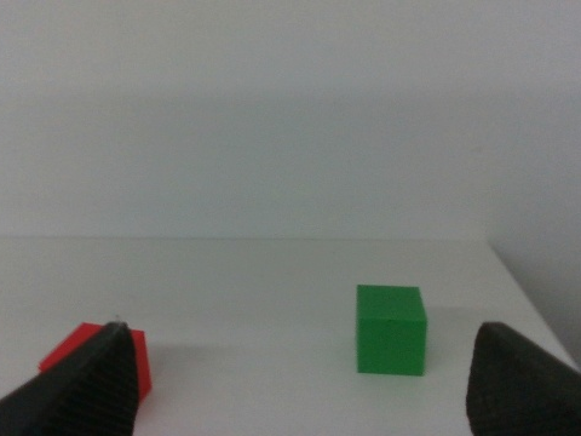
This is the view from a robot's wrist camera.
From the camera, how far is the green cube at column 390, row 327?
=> ~40.7 centimetres
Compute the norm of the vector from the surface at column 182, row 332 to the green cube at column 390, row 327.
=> ~18.2 centimetres
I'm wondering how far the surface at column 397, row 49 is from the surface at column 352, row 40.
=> ~4.8 centimetres
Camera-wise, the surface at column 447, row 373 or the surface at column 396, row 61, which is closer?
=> the surface at column 447, row 373
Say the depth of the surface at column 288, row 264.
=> ~59.4 centimetres
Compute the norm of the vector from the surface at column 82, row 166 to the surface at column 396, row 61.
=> ~37.5 centimetres
